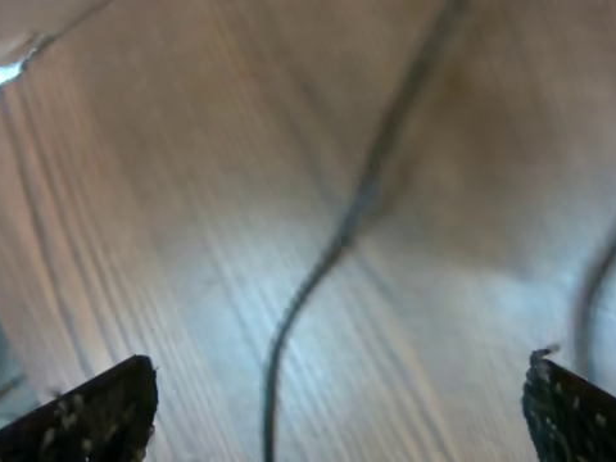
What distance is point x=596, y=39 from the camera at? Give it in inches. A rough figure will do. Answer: About 6 in
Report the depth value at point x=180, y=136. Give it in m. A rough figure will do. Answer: About 0.22 m
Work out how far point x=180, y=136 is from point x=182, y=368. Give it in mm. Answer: About 132 mm
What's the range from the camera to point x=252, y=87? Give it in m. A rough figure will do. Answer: About 0.20 m
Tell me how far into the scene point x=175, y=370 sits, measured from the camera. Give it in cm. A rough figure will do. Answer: About 25 cm
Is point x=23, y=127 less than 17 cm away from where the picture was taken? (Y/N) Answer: N
